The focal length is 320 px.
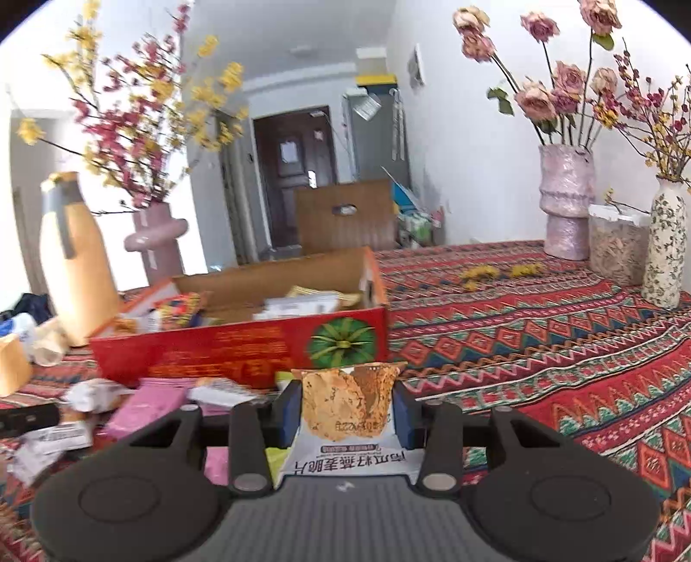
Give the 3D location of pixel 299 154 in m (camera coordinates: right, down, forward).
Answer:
(-0.699, -2.354, 4.359)

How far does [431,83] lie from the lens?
5.260 feet

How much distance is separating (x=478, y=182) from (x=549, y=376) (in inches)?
52.32

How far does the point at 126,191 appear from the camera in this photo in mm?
471

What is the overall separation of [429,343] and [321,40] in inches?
150.97

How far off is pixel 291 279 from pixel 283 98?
4.489m

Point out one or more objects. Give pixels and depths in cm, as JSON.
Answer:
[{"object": "red carton", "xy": [242, 350], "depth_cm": 26.4}, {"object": "oat-crisp packet", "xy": [347, 410], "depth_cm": 11.8}, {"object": "textured vase", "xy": [565, 203], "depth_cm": 49.7}]

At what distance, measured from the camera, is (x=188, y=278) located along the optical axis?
47.2 centimetres

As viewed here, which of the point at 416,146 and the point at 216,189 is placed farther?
the point at 216,189

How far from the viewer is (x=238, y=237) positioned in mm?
3569

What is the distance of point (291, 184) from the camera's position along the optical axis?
4.527 meters

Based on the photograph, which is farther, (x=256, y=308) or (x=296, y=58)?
(x=296, y=58)

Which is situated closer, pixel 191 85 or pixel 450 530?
pixel 450 530

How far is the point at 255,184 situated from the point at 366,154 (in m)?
2.126

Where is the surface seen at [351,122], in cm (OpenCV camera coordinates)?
(4.8, -180.6, 269.9)

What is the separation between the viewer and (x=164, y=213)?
0.537m

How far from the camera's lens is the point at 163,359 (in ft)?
0.885

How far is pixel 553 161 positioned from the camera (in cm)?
48.3
